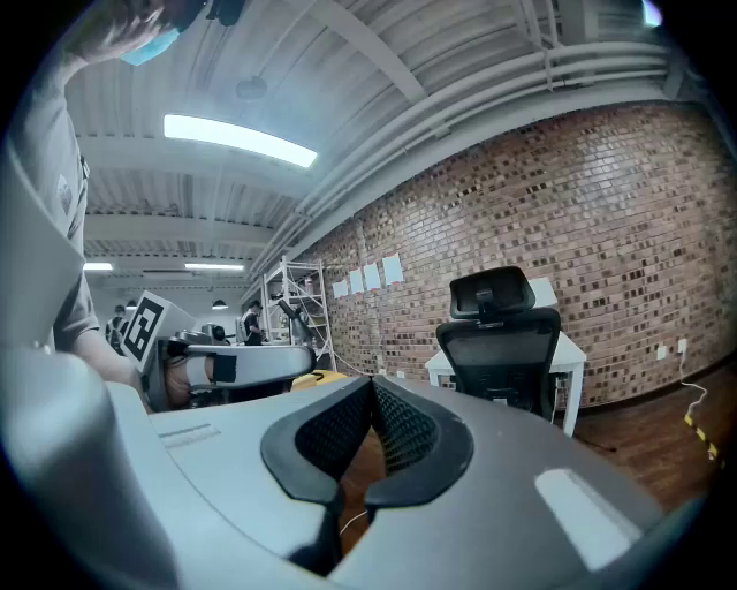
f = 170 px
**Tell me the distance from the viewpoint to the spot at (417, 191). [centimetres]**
148.5 centimetres

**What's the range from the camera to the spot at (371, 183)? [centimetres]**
183.6 centimetres

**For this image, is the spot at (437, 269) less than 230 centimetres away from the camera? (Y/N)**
Y

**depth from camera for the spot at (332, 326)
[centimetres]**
244.4 centimetres

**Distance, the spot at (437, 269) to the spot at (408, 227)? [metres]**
0.495 metres

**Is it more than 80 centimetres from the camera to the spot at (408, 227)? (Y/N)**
Y

